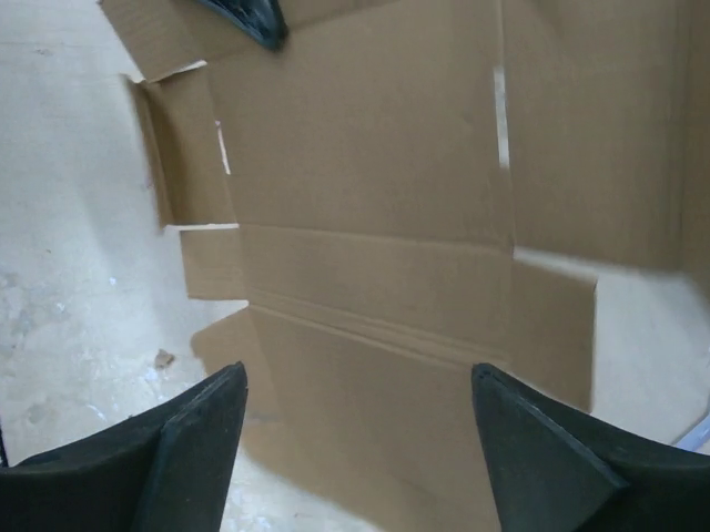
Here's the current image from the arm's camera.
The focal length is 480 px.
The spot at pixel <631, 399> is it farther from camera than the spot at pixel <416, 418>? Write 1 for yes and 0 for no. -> 1
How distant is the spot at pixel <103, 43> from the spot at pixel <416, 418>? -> 44.7 centimeters
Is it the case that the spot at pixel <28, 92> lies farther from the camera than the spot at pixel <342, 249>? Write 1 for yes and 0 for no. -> 1
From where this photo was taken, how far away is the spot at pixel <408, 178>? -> 19.7 centimeters
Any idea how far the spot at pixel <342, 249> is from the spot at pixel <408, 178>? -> 5.5 centimeters
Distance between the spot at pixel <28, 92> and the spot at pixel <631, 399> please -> 58.8 centimeters
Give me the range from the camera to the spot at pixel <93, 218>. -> 39.8 centimeters
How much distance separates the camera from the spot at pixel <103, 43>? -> 45.3 centimeters
